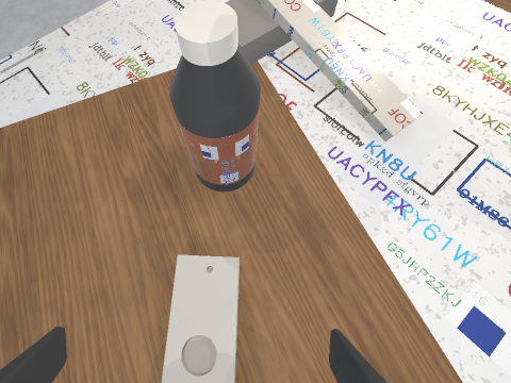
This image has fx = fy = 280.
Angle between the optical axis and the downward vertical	24°
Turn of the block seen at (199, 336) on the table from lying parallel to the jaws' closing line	87°
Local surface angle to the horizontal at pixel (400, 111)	11°
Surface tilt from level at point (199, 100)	61°
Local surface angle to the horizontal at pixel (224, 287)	0°
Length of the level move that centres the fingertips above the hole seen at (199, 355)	17mm
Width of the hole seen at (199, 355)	22mm
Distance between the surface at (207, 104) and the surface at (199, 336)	149mm
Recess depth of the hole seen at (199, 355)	9mm
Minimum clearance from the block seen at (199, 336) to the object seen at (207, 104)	62mm
